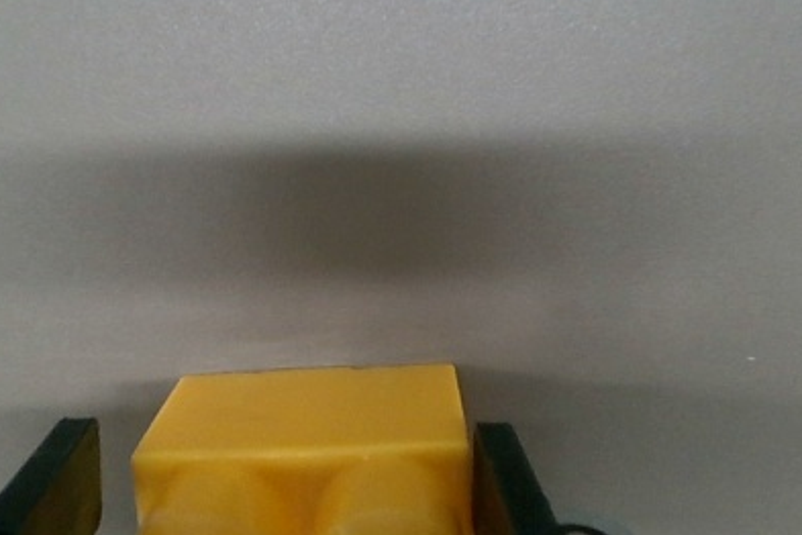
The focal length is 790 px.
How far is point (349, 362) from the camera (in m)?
0.176
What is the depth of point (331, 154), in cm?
17.0
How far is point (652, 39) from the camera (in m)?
0.163
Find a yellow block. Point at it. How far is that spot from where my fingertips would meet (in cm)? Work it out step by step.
Where the fingertips would meet: at (287, 453), depth ≈ 16.4 cm
Yellow block: at (286, 482), depth ≈ 14.3 cm
Forward = object depth − fingertip depth = 14.3 − 16.4 = -2.1 cm
Right of the fingertips ≈ 0.1 cm
Down from the fingertips ≈ -0.3 cm
Distance = √(forward² + right² + down²) = √((-2.1)² + 0.1² + (-0.3)²) = 2.1 cm
